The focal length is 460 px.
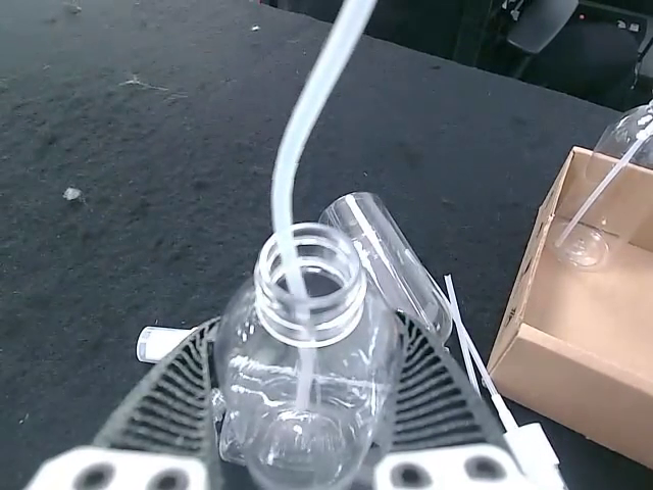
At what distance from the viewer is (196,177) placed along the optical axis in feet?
1.00

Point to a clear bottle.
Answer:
(307, 348)

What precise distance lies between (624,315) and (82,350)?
285 millimetres

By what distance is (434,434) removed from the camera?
0.281 ft

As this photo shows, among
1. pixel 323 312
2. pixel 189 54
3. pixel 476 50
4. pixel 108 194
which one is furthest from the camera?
pixel 476 50

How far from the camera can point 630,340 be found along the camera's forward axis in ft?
0.80

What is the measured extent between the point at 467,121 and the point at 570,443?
0.23m

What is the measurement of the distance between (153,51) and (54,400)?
0.29m

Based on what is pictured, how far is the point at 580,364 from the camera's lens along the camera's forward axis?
0.18 m

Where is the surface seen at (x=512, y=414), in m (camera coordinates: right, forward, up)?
(0.089, 0.216, -0.081)

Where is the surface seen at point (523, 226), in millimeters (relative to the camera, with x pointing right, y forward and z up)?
(127, 290, 8)

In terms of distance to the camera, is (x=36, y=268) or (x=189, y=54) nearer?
(x=36, y=268)

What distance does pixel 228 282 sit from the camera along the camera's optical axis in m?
0.26

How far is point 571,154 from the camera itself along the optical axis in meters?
0.26

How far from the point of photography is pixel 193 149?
1.053 ft

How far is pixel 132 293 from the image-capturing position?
25.3cm

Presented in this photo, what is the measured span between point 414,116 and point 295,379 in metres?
0.28

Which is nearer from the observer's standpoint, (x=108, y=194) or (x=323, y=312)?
(x=323, y=312)
